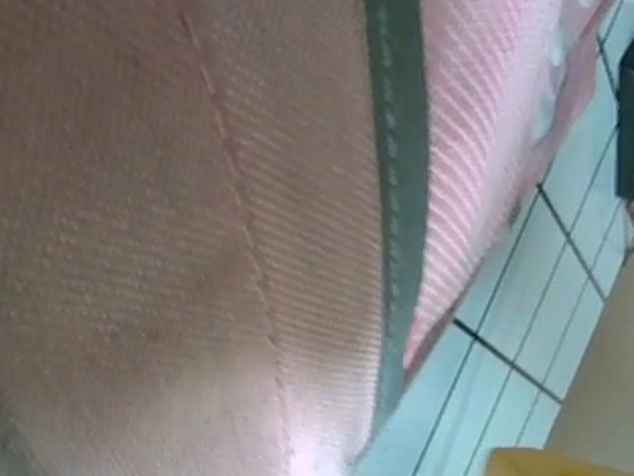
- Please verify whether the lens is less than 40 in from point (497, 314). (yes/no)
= Yes.
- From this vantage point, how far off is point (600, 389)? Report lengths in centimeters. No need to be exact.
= 80
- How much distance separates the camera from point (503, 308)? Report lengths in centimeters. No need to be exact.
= 53
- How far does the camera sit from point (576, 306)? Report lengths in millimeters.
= 683
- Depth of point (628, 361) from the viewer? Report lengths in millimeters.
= 801
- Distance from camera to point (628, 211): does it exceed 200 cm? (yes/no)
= No.
